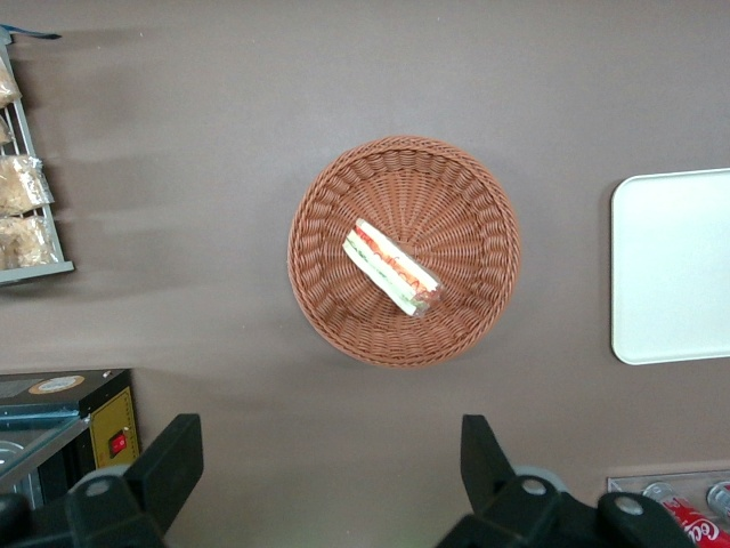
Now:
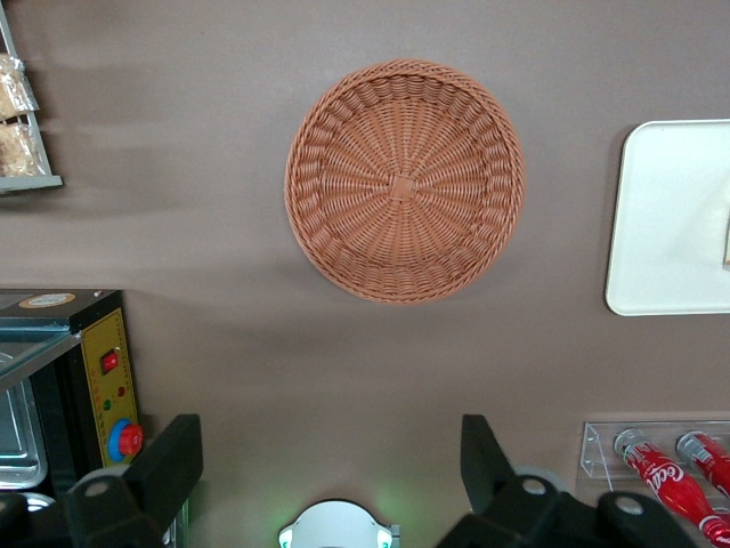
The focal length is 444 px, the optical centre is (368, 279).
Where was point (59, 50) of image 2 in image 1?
[75, 147]
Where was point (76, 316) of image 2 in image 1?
[86, 400]
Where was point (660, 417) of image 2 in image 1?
[686, 468]
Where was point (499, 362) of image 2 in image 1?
[511, 420]
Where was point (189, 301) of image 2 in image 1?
[197, 376]
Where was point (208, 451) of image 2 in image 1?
[218, 532]
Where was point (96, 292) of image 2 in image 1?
[105, 373]
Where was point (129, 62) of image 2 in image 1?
[138, 153]
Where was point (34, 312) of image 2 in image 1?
[44, 397]
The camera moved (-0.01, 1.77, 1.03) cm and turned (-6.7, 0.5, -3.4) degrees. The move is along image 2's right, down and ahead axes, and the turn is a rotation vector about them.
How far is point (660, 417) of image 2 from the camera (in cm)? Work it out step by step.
In image 1: (686, 468)
Lens distortion: small
Without the rotation = (686, 468) rotated by (6.7, -0.5, 3.4) degrees = (657, 426)
Shift in y = 426 - 417 = 9 px, too small to triangulate
Depth ≈ 68.3 cm
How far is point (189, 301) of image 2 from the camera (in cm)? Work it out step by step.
In image 1: (197, 376)
Lens distortion: small
Without the rotation = (197, 376) rotated by (6.7, -0.5, 3.4) degrees = (192, 313)
Shift in y = 313 - 301 = 12 px
Pixels from centre = 313 - 279 = 34 px
Depth = (focal length × move down - pixels from centre × move ahead) / shift = (444 × 1.77 - 34 × 1.03) / 12 = (785.88 - 35.02) / 12 = 750.86 / 12 = 62.6 cm
